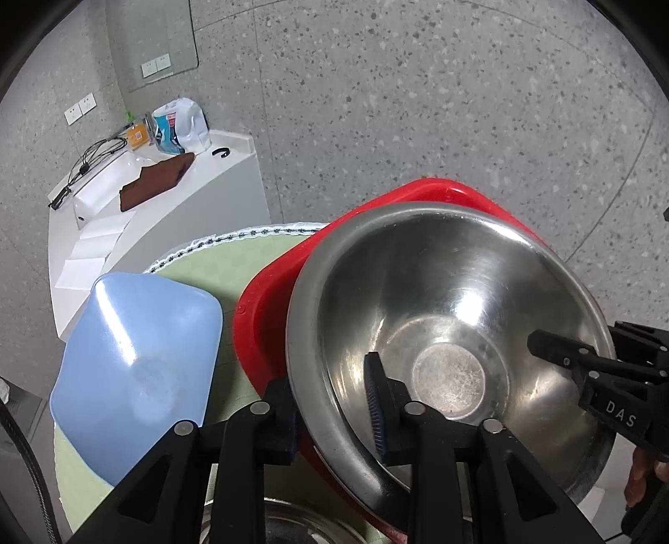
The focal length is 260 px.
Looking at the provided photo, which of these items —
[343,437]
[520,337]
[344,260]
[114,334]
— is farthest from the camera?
[114,334]

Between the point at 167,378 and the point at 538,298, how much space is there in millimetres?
358

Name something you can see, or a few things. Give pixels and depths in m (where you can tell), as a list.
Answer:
- white counter (167, 201)
- large steel bowl (452, 335): 0.170 m
- blue square plate (134, 368): 0.220 m
- round green table (218, 268): 0.294 m
- brown cloth (159, 180)
- red square plate (268, 318)

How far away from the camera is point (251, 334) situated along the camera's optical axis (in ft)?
0.485

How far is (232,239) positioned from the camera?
31.7cm

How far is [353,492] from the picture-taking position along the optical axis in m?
0.060

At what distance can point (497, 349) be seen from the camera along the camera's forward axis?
0.548 feet

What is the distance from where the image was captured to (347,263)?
127 mm

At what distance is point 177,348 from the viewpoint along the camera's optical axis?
0.241 meters

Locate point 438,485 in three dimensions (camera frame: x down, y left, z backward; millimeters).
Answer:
(45, -25, -44)

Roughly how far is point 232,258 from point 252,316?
0.176m

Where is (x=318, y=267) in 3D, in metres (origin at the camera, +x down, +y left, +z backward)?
(-0.011, 0.007, -0.115)

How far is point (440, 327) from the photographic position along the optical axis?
0.560 ft

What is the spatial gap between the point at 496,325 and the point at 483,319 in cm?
1.3

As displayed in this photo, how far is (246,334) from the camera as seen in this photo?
0.148 metres

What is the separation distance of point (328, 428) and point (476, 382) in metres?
0.143

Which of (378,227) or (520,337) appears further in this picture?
(520,337)

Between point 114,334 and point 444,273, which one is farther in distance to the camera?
point 114,334
